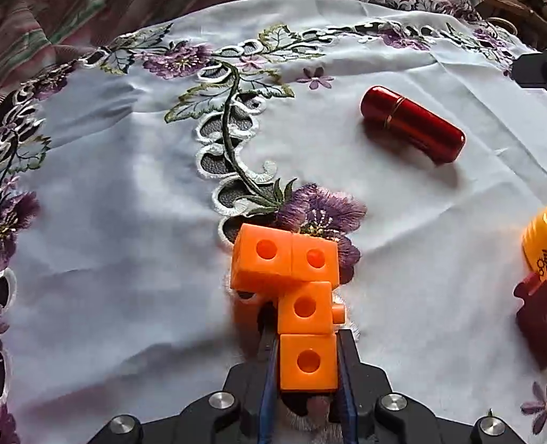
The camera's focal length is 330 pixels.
distance to the spot at pixel 464,101 minus distance to the spot at pixel 537,407 (centimeters): 13.9
depth to the spot at pixel 542,218 (centimeters): 13.4
camera-nearest of the spot at pixel 309,231 and the spot at pixel 201,103: spot at pixel 309,231
viewer distance to the spot at pixel 132,243 (centimeters): 14.7
camera-to-spot at pixel 144,395 distance (centimeters): 10.6
3D distance between the spot at pixel 542,218 and the spot at pixel 464,101 (centimeters): 14.2
